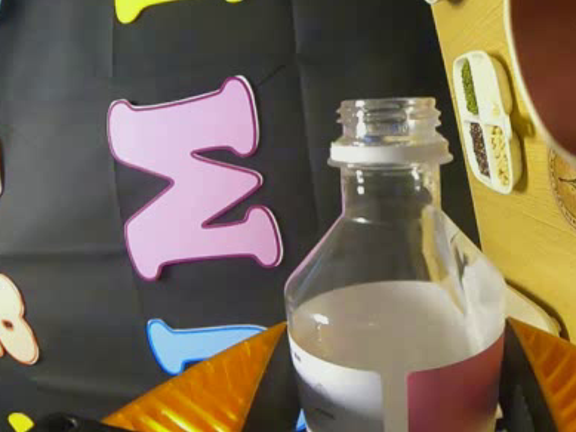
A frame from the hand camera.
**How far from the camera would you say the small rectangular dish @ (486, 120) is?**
0.454 m.

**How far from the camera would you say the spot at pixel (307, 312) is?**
0.124 m.

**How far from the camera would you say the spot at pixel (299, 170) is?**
0.783 m.

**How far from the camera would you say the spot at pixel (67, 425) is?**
0.089 m.

